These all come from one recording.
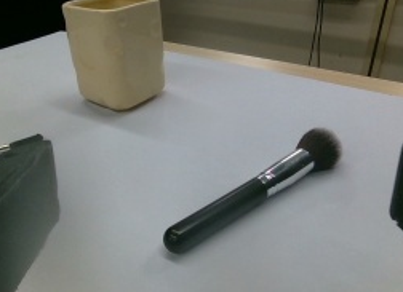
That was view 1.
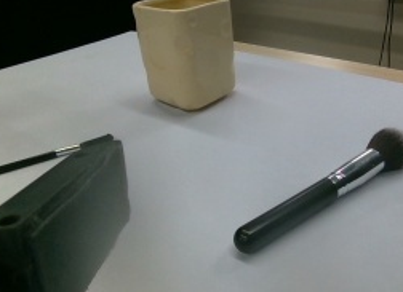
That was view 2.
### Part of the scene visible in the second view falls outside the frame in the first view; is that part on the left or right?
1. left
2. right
1. left

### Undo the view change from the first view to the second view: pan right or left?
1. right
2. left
1. right

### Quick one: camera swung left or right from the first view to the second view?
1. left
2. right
1. left

